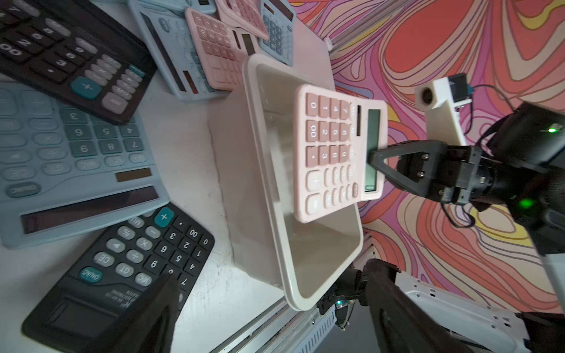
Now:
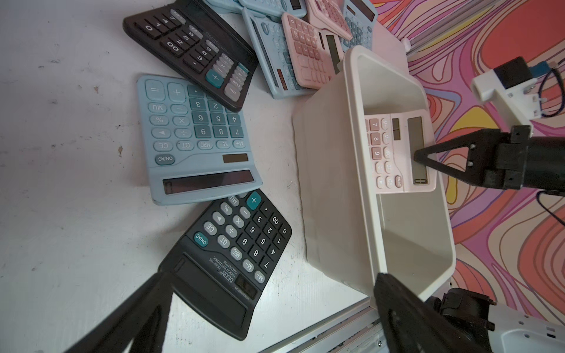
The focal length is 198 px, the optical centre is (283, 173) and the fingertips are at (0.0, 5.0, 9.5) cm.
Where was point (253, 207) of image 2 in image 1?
[164, 224]
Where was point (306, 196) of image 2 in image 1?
[228, 203]
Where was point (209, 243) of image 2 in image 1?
[103, 276]
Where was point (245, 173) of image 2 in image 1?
[147, 190]
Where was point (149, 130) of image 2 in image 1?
out of view
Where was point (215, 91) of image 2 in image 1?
[86, 105]
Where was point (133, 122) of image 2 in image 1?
out of view
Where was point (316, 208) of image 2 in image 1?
[237, 215]
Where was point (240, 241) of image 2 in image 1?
[148, 264]
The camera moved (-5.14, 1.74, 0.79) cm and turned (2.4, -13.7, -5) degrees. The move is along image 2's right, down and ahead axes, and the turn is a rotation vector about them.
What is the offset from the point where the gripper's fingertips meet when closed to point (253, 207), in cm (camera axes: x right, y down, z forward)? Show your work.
Match in image 1: (164, 224)
Lens distortion: small
With the camera's turn undone = (164, 224) rotated by (-2.4, 13.7, 5) degrees = (217, 219)
Shift in x = 217 - 253 = -36 px
Pixels from centre = 217 - 283 = -66 px
Depth = (focal length * move right - pixels from centre * move ahead) / shift = (198 * (-5.14) - (-66) * 0.79) / (-36) = (-1017.72 - (-52.14)) / (-36) = -965.58 / (-36) = 26.8 cm
Right of the camera ~ -4.0 cm
Down from the camera ~ 4.3 cm
From the fingertips = (right, down, depth) - fingertips = (-4.0, 4.3, 26.8) - (0.0, 5.0, 9.5) = (-4.0, -0.7, 17.3) cm
Between the fingers? no
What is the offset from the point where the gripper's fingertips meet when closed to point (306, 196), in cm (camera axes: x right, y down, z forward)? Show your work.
Match in image 1: (228, 203)
Lens distortion: small
With the camera's turn undone = (228, 203) rotated by (-2.4, 13.7, 5) degrees = (274, 208)
Shift in x = 274 - 306 = -32 px
Pixels from centre = 274 - 283 = -9 px
Depth = (focal length * move right - pixels from centre * move ahead) / shift = (198 * (-5.14) - (-9) * 0.79) / (-32) = (-1017.72 - (-7.11)) / (-32) = -1010.61 / (-32) = 31.6 cm
Right of the camera ~ 3.6 cm
Down from the camera ~ 3.4 cm
From the fingertips = (right, down, depth) - fingertips = (3.6, 3.4, 31.6) - (0.0, 5.0, 9.5) = (3.6, -1.6, 22.1) cm
Between the fingers? no
